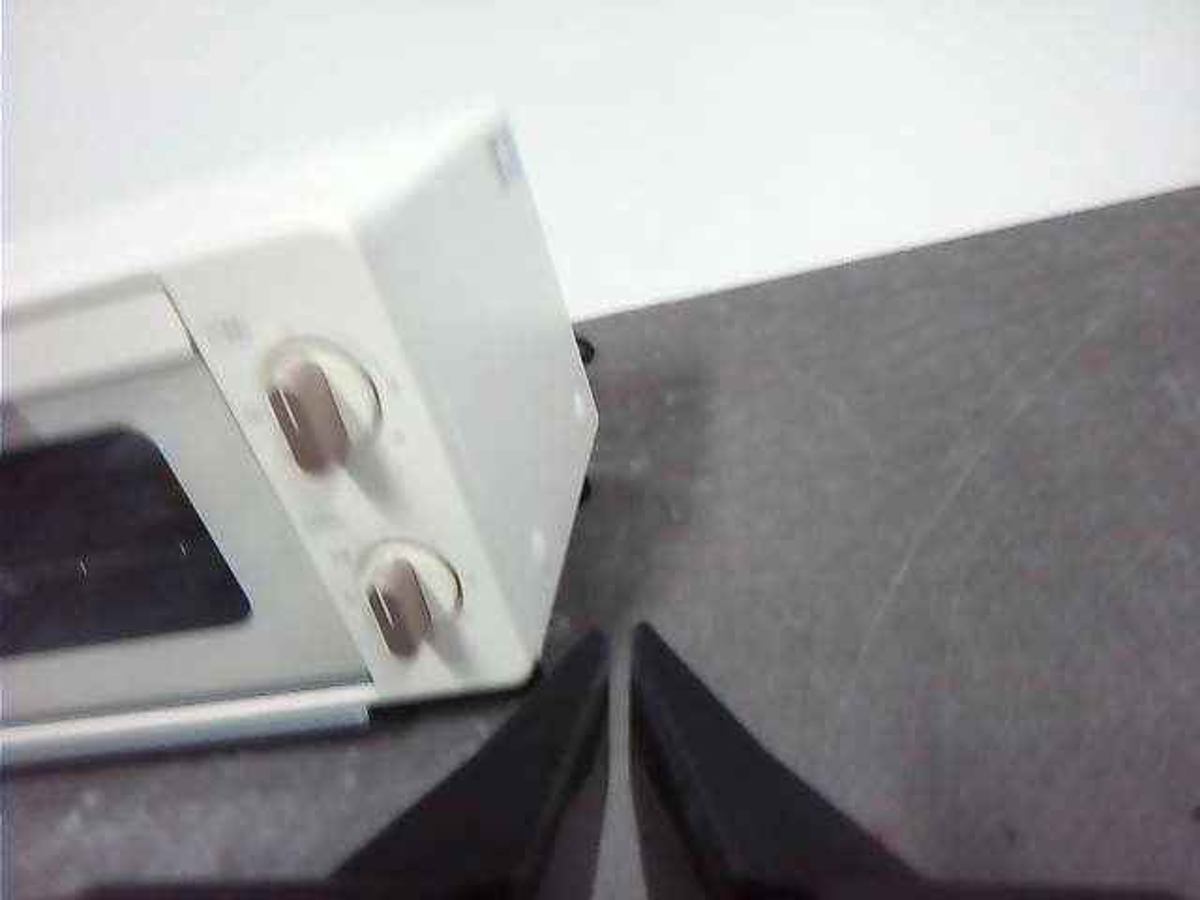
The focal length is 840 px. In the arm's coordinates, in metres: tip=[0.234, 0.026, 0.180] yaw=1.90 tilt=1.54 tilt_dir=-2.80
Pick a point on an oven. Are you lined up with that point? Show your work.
Oven: at (317, 488)
Going straight down, the gripper lands: below the image
Error right in the image ≈ -0.109 m
Error up in the image ≈ 0.152 m
Image right, in the arm's axes = (cos(yaw), sin(yaw)) = (cos(1.90), sin(1.90)) = (-0.323, 0.946)
Image up, in the arm's axes = (-sin(yaw), cos(yaw)) = (-0.946, -0.323)
Move = error right × image right + error up × image up = -0.109 × (-0.323, 0.946) + 0.152 × (-0.946, -0.323) = (-0.109, -0.152) m
Goal = tip + move = (0.234, 0.026) + (-0.109, -0.152) = (0.125, -0.126) m
Length of the move = √((-0.109)² + (-0.152)²) = 0.187 m
Lined up (within 0.02 m)? 0.187 ≥ 0.02, so no
